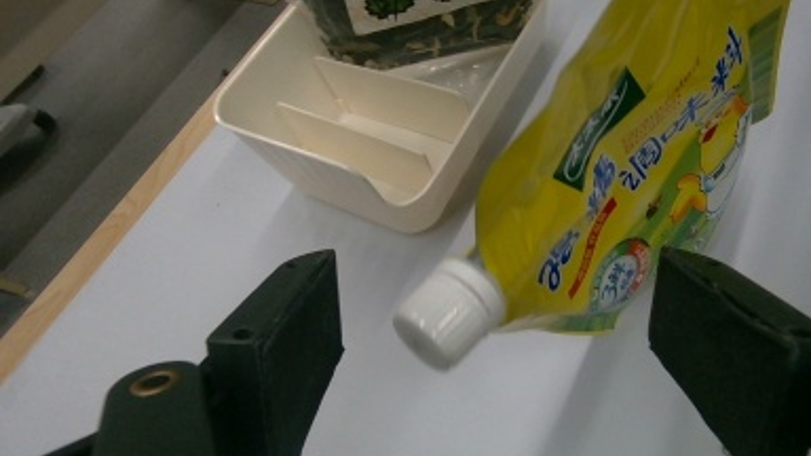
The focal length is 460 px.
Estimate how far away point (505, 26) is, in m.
0.341
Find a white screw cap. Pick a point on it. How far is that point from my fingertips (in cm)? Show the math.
Where the fingertips would meet: pixel (487, 281), depth ~ 11.4 cm
White screw cap: pixel (450, 313), depth ~ 10.4 cm
Forward = object depth - fingertip depth = 10.4 - 11.4 = -1.0 cm
Right of the fingertips ~ -0.9 cm
Down from the fingertips ~ 0.7 cm
Total distance = sqrt(forward**2 + right**2 + down**2) = sqrt((-1.0)**2 + (-0.9)**2 + 0.7**2) = 1.5 cm
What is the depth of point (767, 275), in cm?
26.1
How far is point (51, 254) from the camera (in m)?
1.264
